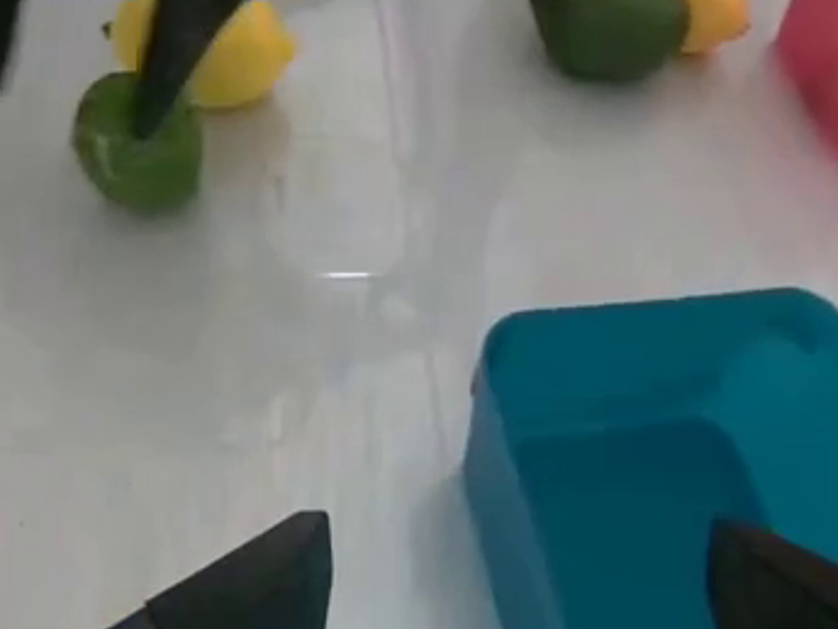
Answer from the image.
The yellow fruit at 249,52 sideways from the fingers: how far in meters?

left by 0.093

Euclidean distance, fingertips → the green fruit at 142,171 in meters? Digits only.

0.235

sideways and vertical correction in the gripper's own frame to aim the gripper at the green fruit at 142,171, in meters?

left by 0.123 and up by 0.036

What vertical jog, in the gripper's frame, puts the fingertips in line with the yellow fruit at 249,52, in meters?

up by 0.078

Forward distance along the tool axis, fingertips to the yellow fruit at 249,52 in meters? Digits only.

0.251

